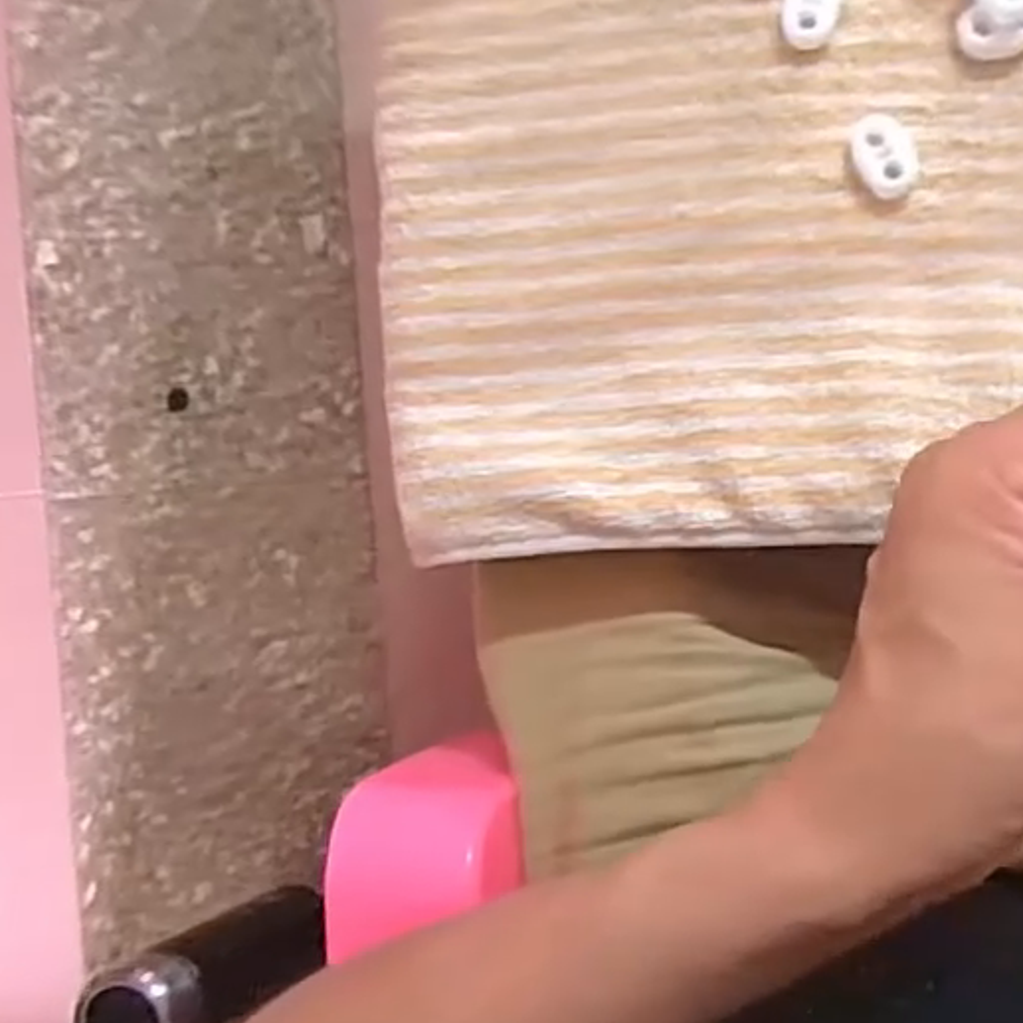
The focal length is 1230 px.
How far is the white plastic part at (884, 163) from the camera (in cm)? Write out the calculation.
Opposite edges: (883, 114), (883, 202)
Real span ~ 2.4 cm
Span in pixels = 202 - 114 = 88 px
Distance from the camera = focal length * real span / span in pixels = 1230 * 2.4 / 88 = 33.5 cm
